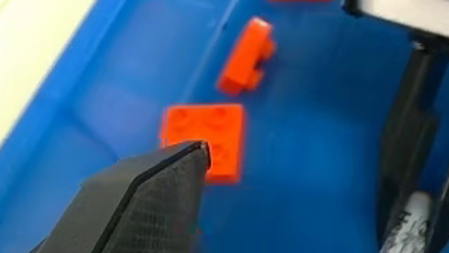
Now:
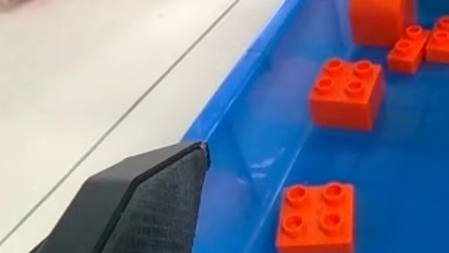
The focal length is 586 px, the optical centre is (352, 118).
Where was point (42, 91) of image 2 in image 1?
out of view
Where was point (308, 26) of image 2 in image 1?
out of view
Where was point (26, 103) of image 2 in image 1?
out of view
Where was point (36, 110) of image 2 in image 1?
out of view
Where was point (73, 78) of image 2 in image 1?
out of view
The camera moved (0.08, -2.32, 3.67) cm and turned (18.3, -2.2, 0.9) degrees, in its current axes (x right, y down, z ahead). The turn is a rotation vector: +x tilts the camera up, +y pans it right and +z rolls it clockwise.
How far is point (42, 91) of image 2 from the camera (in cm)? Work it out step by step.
Match in image 1: out of view, so can't triangulate
Depth by eye ~ 35.9 cm
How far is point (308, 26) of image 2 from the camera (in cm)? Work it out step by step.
Match in image 1: out of view, so can't triangulate
Depth by eye ~ 29.3 cm
